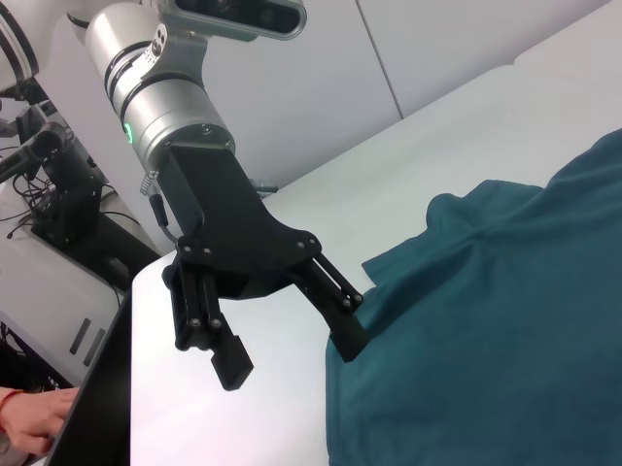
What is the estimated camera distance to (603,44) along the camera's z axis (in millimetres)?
719

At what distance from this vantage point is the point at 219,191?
0.319m

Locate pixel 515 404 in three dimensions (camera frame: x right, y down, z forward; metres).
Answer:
(0.124, 0.106, 0.371)

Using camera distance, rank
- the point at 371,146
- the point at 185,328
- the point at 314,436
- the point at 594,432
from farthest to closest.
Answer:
the point at 371,146 > the point at 314,436 > the point at 594,432 > the point at 185,328

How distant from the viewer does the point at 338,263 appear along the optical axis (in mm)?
593

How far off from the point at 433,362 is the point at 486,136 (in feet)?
1.094

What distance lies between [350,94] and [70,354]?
46.61 inches

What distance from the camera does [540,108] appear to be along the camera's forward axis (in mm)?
663

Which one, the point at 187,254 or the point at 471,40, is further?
the point at 471,40

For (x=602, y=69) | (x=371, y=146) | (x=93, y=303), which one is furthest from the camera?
(x=93, y=303)

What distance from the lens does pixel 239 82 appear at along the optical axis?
29.40 inches

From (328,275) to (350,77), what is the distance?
514 millimetres

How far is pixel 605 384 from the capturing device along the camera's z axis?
356mm

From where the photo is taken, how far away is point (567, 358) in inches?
15.04

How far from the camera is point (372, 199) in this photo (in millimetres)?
668

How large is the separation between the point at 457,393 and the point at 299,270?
0.158 m

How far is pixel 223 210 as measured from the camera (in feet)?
1.017

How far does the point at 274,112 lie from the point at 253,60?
71 millimetres

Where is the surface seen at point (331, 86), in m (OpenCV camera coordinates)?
(0.020, -0.196, 0.779)

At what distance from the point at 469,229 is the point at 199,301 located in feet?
1.025

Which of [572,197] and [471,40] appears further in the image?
[471,40]

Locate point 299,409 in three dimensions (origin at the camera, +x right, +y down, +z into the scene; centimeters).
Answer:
(-1.3, 13.4, 45.2)

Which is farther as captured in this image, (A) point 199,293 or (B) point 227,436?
(B) point 227,436
